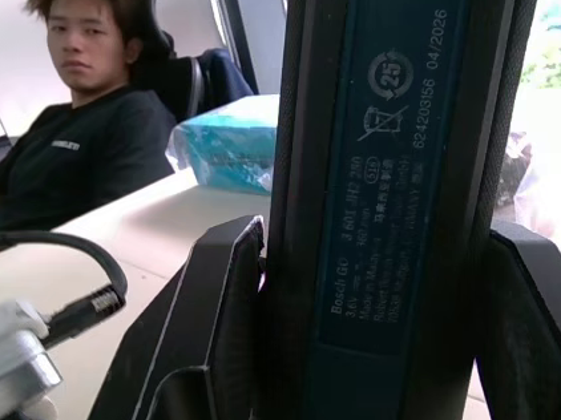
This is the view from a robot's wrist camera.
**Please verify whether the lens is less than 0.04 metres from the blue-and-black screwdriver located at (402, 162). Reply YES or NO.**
NO

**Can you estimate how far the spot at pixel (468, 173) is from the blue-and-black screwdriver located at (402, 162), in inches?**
approximately 0.3 inches

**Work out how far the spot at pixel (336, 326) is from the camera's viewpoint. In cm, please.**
approximately 7.4 centimetres

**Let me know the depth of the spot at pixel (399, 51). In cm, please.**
approximately 6.3 centimetres

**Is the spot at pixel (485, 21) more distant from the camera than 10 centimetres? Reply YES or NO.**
NO

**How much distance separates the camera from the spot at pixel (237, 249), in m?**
approximately 0.077 metres

